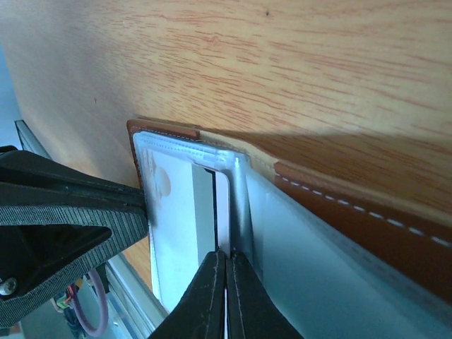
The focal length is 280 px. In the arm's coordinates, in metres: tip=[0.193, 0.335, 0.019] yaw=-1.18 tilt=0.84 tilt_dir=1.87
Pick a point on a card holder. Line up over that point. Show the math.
Card holder: pixel (391, 243)
Going straight down, the gripper lands at: (245, 253)
Offset right in the image ≈ 0.044 m
Offset up in the image ≈ 0.029 m
Image right, in the arm's axes = (cos(yaw), sin(yaw)) = (cos(-1.18), sin(-1.18)) = (0.381, -0.925)
Image up, in the arm's axes = (-sin(yaw), cos(yaw)) = (0.925, 0.381)
Move = offset right × image right + offset up × image up = 0.044 × (0.381, -0.925) + 0.029 × (0.925, 0.381) = (0.044, -0.030) m
Goal = tip + move = (0.193, 0.335) + (0.044, -0.030) = (0.237, 0.305) m
Length of the move = √(0.044² + (-0.030)²) = 0.053 m
Lined up before moving (within 0.02 m)? 0.053 ≥ 0.02, so no
